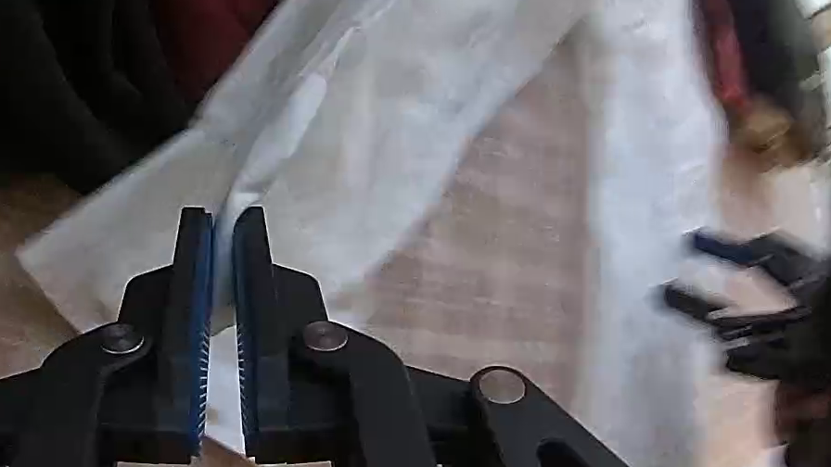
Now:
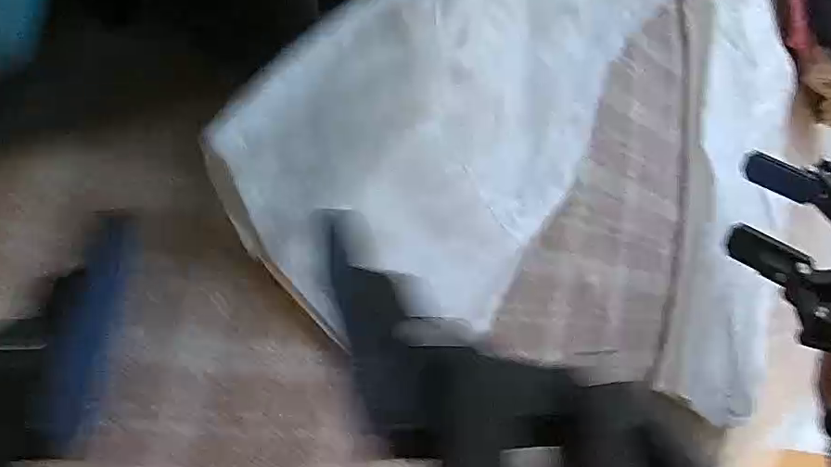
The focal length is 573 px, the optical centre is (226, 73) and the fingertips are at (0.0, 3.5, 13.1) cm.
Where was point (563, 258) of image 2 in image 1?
[419, 336]
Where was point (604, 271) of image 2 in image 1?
[474, 346]
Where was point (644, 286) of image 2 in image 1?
[530, 357]
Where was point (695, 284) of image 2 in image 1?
[600, 350]
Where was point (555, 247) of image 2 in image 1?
[408, 327]
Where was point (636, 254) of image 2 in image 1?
[518, 326]
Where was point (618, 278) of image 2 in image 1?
[494, 351]
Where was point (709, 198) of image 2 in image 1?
[613, 264]
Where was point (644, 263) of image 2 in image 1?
[529, 334]
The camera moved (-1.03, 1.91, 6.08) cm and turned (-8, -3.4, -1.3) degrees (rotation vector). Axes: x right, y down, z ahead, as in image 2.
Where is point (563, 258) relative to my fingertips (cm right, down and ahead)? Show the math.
In image 1: (419, 336)
Lens distortion: too large to triangulate
Estimated depth ≈ 16.8 cm
Right of the camera ≈ 11.8 cm
Down from the camera ≈ 6.5 cm
Offset = (right, down, depth) − fingertips = (11.8, 6.5, 16.8) − (0.0, 3.5, 13.1) = (11.8, 3.0, 3.7) cm
Between the fingers? no
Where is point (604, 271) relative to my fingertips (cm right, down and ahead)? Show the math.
In image 1: (474, 346)
Lens distortion: too large to triangulate
Estimated depth ≈ 17.7 cm
Right of the camera ≈ 14.7 cm
Down from the camera ≈ 7.7 cm
Offset = (right, down, depth) − fingertips = (14.7, 7.7, 17.7) − (0.0, 3.5, 13.1) = (14.7, 4.2, 4.6) cm
Between the fingers? no
